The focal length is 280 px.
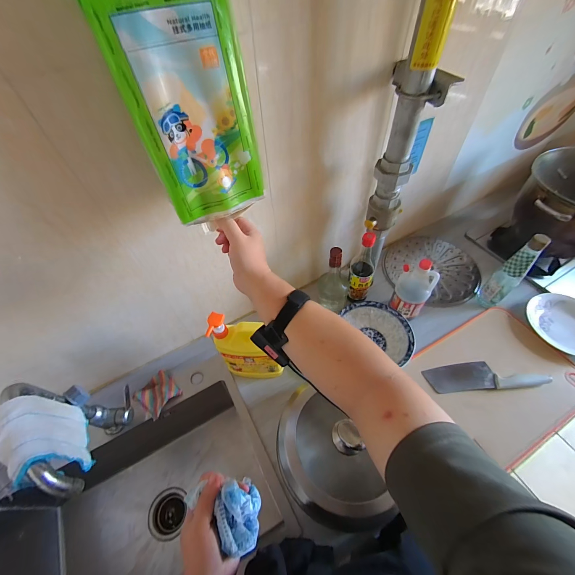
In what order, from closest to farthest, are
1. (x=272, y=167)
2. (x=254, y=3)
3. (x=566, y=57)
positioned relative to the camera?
(x=254, y=3), (x=272, y=167), (x=566, y=57)

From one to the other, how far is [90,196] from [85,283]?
0.18 meters

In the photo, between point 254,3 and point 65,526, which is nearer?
point 254,3

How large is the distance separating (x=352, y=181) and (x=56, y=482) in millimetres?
769

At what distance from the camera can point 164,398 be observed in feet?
2.33

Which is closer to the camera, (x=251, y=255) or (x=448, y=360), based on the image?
(x=251, y=255)

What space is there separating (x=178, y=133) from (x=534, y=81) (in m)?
1.01

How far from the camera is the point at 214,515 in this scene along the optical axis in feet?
1.14

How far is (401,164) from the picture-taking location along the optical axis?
0.58m

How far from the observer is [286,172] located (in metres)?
0.58

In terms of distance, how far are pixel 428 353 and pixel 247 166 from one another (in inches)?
25.62

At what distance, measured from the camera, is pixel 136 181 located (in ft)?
1.51

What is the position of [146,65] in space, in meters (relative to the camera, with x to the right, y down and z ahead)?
(-0.147, -0.231, 0.291)

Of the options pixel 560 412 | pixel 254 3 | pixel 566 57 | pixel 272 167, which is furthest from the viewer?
pixel 566 57

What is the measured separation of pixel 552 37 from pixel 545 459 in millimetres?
1563

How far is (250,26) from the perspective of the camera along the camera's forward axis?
1.267 feet

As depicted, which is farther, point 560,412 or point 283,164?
point 560,412

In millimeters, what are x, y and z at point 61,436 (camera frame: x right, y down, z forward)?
(-346, 227, 428)

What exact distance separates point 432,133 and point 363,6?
41.0 cm

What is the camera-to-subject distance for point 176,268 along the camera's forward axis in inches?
24.22

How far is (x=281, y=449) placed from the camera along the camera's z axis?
1.882 ft

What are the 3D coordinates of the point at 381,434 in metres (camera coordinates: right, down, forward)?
(0.097, 0.153, 0.291)

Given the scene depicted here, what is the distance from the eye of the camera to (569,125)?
1.25 meters
